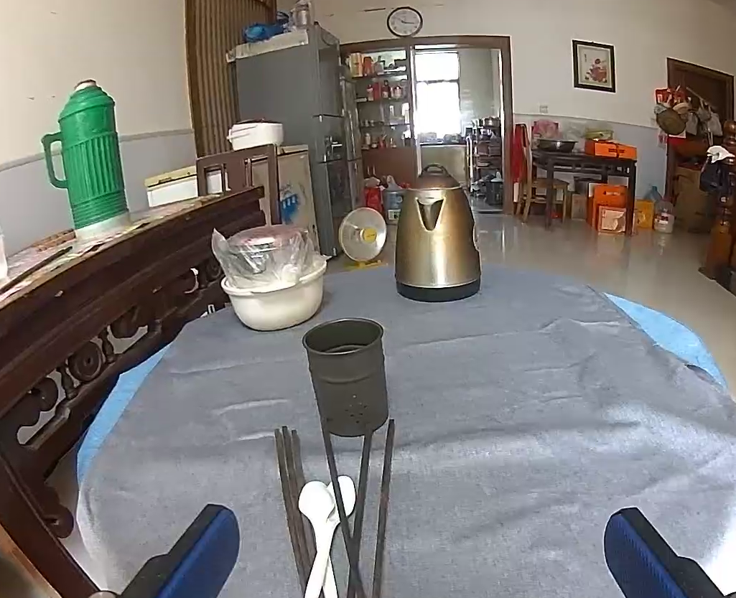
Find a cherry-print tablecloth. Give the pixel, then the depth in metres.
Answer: cherry-print tablecloth not found
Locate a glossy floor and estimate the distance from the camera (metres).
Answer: (563, 254), 3.07 meters
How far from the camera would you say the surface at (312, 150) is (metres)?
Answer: 3.00 meters
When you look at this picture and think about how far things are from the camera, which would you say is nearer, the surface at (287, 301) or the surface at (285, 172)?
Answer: the surface at (287, 301)
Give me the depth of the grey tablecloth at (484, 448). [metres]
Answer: 0.39 meters
